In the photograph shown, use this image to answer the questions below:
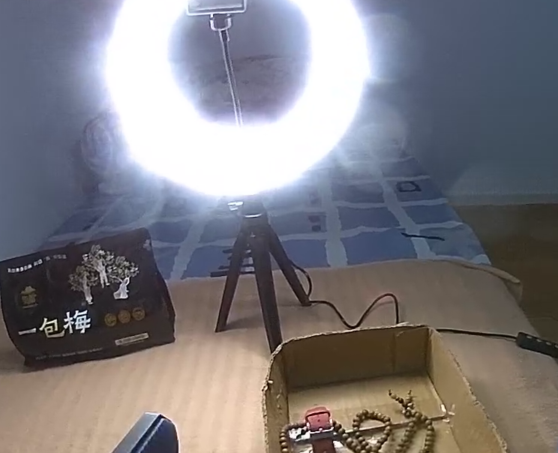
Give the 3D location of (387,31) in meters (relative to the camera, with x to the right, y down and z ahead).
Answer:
(0.375, -0.744, 1.594)

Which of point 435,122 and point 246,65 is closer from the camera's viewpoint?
point 246,65

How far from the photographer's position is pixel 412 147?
1758mm

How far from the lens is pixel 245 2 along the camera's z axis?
41.4 centimetres

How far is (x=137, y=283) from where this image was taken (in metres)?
0.57

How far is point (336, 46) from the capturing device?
0.42 meters

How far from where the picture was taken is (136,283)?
57.4cm

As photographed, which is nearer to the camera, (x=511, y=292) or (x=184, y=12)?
(x=184, y=12)

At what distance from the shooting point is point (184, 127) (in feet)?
1.63

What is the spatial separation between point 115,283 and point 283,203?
571 millimetres

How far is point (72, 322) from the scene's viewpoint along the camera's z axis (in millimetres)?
559

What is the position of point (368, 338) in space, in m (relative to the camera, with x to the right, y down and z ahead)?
(0.092, 0.116, 0.462)

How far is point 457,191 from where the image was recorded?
5.936 feet

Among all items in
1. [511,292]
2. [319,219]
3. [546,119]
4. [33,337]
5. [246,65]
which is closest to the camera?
[33,337]

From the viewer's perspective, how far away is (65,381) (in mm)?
537

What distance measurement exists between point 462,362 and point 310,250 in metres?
0.40

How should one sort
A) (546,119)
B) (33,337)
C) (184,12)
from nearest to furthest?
1. (184,12)
2. (33,337)
3. (546,119)

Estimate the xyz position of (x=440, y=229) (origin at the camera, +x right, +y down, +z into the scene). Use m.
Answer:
(0.311, 0.003, 0.854)

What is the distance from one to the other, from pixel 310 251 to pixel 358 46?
462mm

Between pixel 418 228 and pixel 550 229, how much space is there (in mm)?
1004

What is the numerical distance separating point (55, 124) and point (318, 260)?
0.87 meters

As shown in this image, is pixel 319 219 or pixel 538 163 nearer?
pixel 319 219

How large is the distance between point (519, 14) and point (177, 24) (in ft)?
5.20
